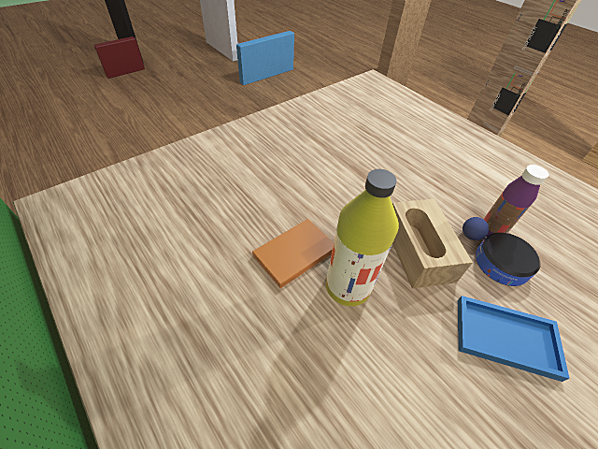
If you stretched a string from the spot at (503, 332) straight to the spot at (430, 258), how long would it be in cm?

14.0

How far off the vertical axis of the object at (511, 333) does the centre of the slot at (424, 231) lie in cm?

17.2

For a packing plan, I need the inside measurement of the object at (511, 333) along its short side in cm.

6.6

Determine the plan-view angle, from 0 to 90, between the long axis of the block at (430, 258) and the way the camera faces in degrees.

13

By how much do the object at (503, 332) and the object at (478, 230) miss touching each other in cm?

11.7

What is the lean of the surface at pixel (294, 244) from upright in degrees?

90

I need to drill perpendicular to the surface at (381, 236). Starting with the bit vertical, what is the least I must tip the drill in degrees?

63

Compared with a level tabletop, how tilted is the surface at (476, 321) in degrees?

0

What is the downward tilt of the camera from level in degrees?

50

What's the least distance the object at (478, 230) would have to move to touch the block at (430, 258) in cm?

4.9

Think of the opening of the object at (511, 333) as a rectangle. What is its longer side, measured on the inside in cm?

11.7

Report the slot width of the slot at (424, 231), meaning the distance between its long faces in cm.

3.6

